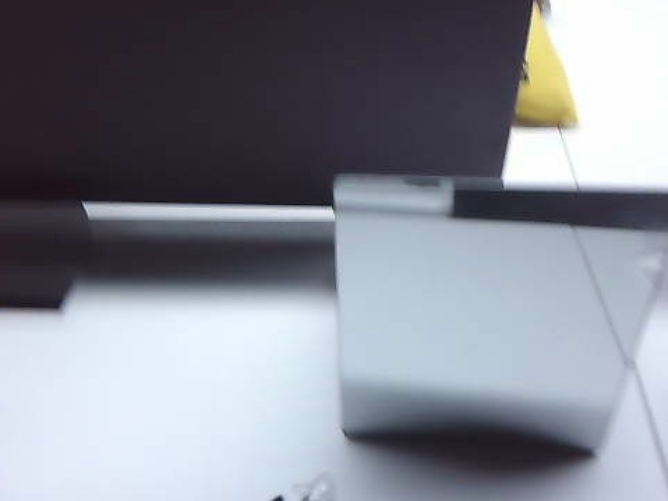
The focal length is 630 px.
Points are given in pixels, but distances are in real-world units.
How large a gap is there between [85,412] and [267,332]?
16.4cm

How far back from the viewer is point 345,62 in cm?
55.7

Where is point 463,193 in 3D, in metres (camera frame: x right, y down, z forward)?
(0.074, -0.033, 0.359)

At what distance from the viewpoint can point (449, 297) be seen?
40.6 cm

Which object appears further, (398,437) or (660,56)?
(660,56)

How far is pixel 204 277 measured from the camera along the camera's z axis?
648 mm

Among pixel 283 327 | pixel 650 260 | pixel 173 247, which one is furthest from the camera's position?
pixel 173 247

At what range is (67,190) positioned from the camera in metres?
0.687

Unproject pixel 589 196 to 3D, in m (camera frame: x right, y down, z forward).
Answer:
(0.143, -0.030, 0.351)

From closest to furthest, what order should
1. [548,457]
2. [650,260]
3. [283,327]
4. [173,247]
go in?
[650,260] → [548,457] → [283,327] → [173,247]

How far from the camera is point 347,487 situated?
473mm

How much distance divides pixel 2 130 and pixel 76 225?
114 mm

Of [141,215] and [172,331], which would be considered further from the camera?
[141,215]

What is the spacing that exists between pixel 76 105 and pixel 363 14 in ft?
0.944

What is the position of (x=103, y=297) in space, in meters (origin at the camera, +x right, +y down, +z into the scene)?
(-0.226, 0.047, 0.632)

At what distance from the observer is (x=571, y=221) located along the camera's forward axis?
362 mm

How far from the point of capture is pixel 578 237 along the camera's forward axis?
1.206ft

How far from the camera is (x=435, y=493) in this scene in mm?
466

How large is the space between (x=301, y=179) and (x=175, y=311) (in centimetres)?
18.2

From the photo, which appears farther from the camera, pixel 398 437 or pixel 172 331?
pixel 172 331

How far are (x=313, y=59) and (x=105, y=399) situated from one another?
0.342 metres

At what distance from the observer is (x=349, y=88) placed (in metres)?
0.575

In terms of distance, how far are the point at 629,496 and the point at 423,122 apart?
13.89 inches
